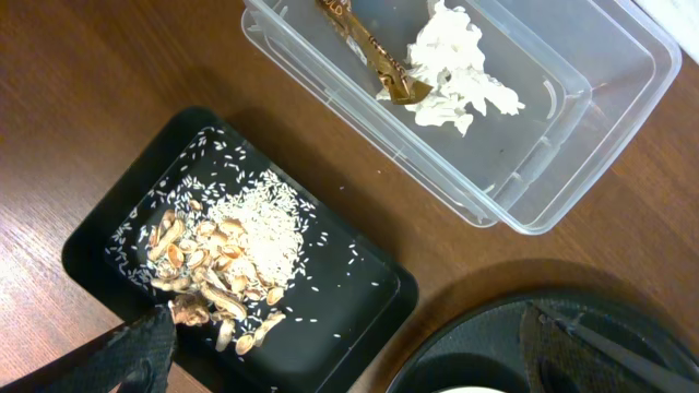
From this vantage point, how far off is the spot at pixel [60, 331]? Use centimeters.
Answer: That's 33.7 centimeters.
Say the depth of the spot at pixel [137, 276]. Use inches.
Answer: Close to 13.3 inches.
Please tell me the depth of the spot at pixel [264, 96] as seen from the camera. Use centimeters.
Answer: 35.0 centimeters, roughly.
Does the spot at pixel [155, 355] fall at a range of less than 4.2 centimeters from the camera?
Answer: no
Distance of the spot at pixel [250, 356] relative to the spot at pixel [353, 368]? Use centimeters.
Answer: Just about 10.0 centimeters.
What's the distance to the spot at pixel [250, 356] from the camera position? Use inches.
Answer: Somewhere near 13.4 inches.
